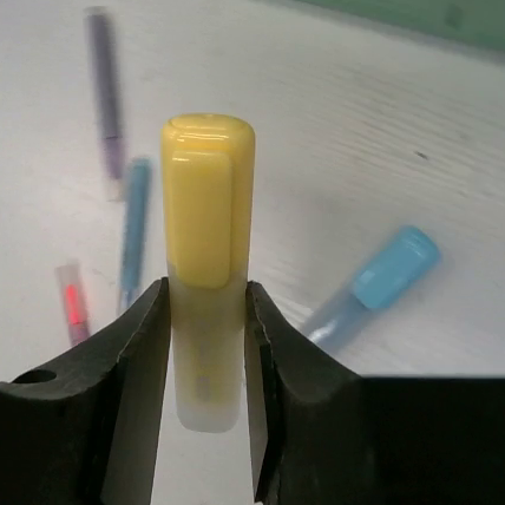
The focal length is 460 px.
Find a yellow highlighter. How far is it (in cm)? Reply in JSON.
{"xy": [207, 149], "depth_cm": 11.2}
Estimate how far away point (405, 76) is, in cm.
23.7
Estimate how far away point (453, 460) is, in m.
0.030
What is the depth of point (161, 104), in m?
0.285
